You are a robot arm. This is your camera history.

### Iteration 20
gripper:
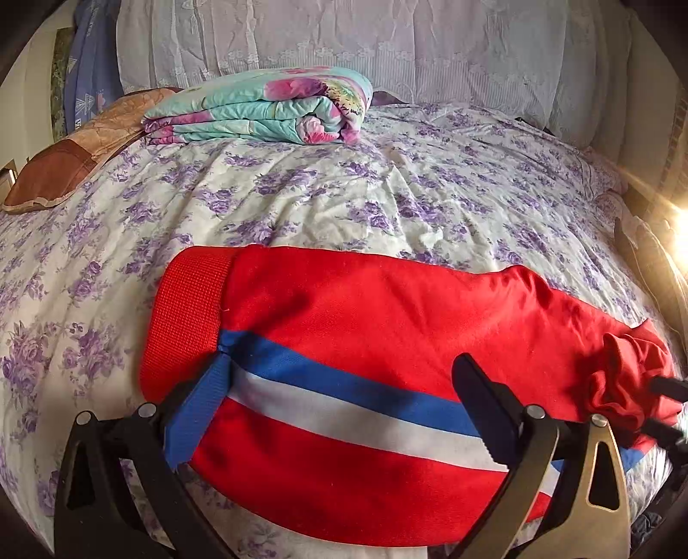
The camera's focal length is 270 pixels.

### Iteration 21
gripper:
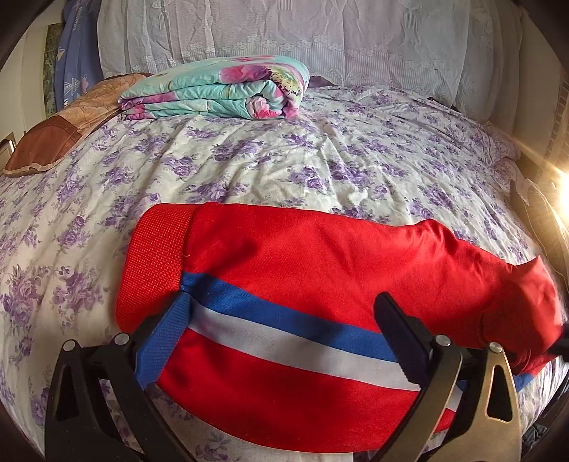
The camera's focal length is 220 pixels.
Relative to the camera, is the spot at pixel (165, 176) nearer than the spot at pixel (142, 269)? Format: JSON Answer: {"result": false}
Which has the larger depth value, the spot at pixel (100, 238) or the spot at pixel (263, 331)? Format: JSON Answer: {"result": "spot at pixel (100, 238)"}
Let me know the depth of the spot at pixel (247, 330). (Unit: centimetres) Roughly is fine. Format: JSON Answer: {"result_cm": 9}
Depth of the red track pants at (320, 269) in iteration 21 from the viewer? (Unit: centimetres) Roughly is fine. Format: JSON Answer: {"result_cm": 12}
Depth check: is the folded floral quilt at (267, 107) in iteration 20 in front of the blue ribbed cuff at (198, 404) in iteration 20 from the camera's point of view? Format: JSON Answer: {"result": false}
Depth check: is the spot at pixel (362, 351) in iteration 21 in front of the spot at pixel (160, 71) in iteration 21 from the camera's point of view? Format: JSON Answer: {"result": true}
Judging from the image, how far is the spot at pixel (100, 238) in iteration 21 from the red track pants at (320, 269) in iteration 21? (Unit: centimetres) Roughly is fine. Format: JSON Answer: {"result_cm": 18}
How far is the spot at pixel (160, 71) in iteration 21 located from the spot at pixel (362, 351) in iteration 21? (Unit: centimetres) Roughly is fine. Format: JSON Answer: {"result_cm": 100}
